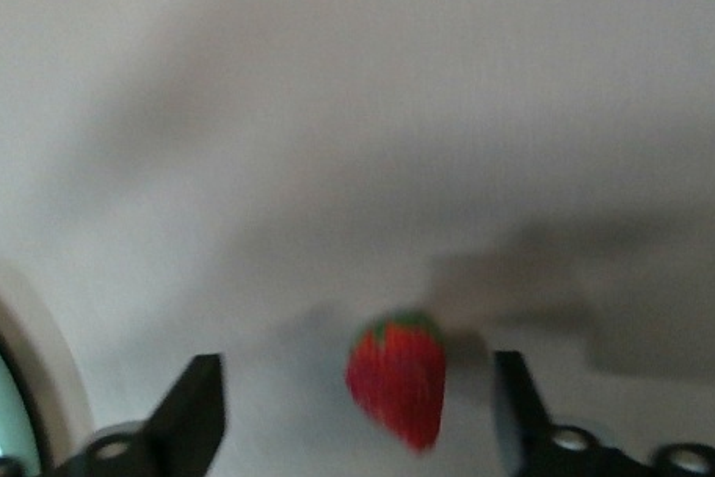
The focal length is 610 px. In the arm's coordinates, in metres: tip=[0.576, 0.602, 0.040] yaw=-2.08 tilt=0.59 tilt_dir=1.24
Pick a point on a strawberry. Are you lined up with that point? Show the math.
Strawberry: pixel (397, 382)
Spot straight below the gripper: (409, 336)
Offset right in the image ≈ 0.001 m
Offset up in the image ≈ -0.012 m
Image right, in the arm's axes = (cos(yaw), sin(yaw)) = (cos(-2.08), sin(-2.08)) = (-0.487, -0.873)
Image up, in the arm's axes = (-sin(yaw), cos(yaw)) = (0.873, -0.487)
Move = offset right × image right + offset up × image up = 0.001 × (-0.487, -0.873) + (-0.012) × (0.873, -0.487) = (-0.011, 0.005) m
Target = tip + move = (0.576, 0.602) + (-0.011, 0.005) = (0.565, 0.607) m
Distance to move = √((-0.011)² + 0.005²) = 0.012 m
Lined up (within 0.02 m)? 0.012 < 0.02, so yes
